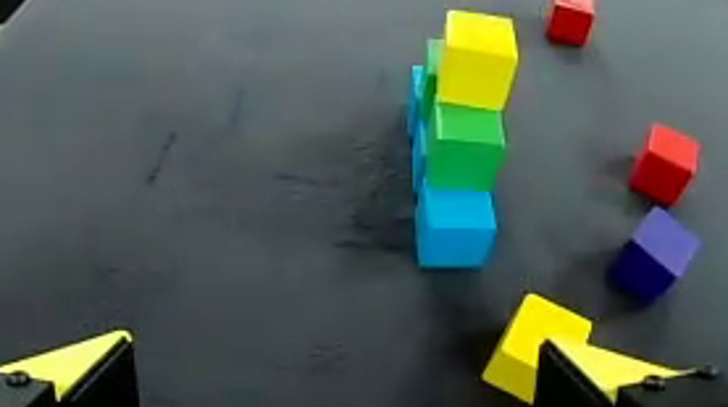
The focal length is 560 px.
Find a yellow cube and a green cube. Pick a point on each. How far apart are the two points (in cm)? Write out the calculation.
Yellow cube: at (479, 43), depth ≈ 22.3 cm
Green cube: at (469, 135), depth ≈ 22.4 cm
Offset in the image plane ≈ 3.9 cm
Depth offset = 22.4 − 22.3 = 0.1 cm
Distance = √(offset in the image plane² + depth offset²) = √(3.9² + 0.1²) = 3.9 cm
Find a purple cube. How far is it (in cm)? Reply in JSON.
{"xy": [660, 248], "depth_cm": 22.0}
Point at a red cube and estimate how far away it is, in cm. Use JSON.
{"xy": [666, 166], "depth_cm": 26.4}
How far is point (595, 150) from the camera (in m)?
0.31
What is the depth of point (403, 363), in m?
0.21
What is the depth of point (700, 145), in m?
0.31
